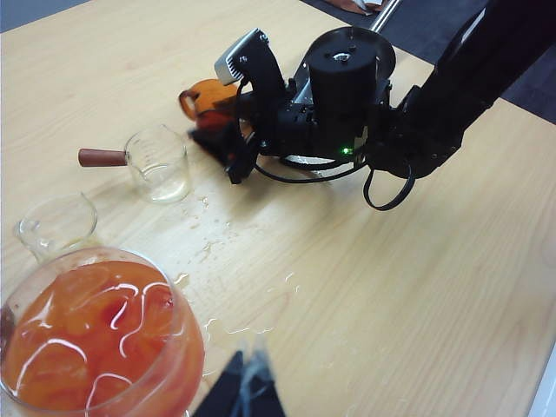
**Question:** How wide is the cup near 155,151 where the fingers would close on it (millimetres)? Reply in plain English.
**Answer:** In reality, the cup near 155,151 is 69 millimetres wide.

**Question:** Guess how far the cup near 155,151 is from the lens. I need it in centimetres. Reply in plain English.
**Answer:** In camera coordinates, the cup near 155,151 has a depth of 47.3 centimetres.

